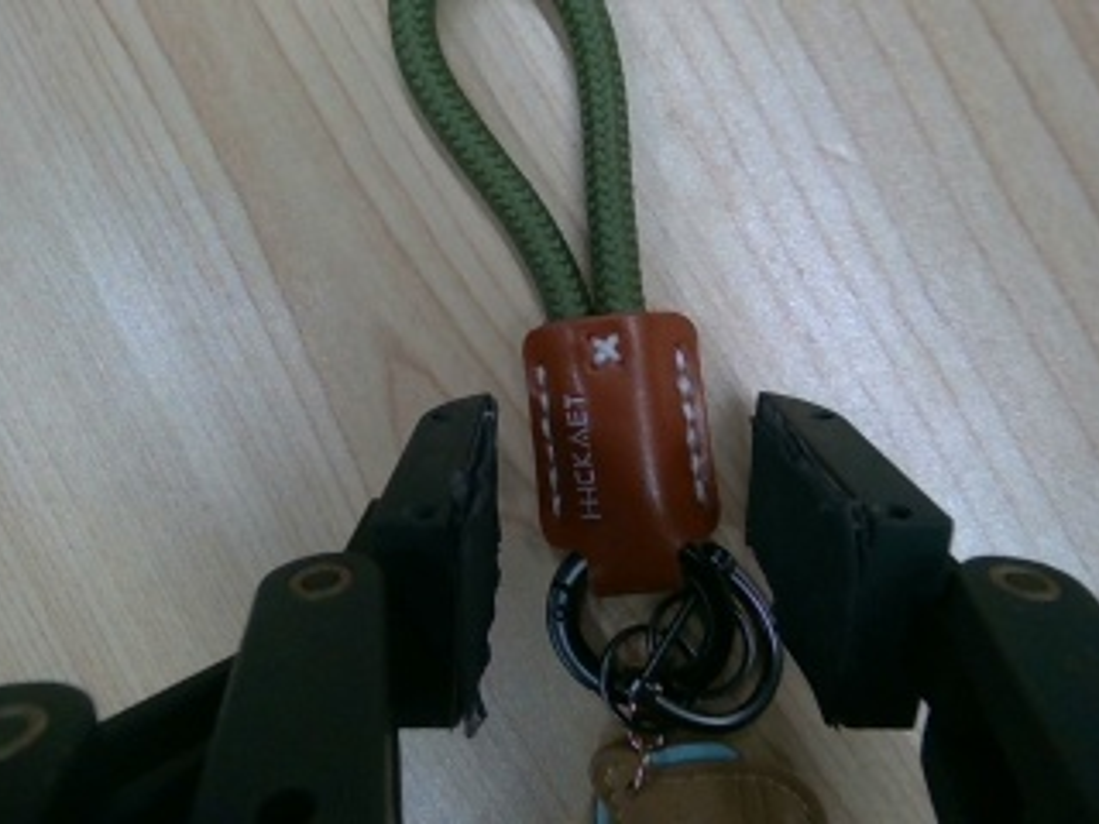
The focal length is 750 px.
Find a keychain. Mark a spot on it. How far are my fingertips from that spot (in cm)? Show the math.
Where the fingertips would meet: at (621, 454), depth ≈ 11.2 cm
Keychain: at (681, 674), depth ≈ 10.9 cm
Ahead = object depth - fingertip depth = 10.9 - 11.2 = -0.3 cm
Right of the fingertips ≈ 0.9 cm
Down from the fingertips ≈ 3.2 cm
Straight-line distance = sqrt(ahead^2 + right^2 + down^2) = sqrt((-0.3)^2 + 0.9^2 + 3.2^2) = 3.3 cm
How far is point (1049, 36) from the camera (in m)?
0.11
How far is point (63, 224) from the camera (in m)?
0.12
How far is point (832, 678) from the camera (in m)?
0.07
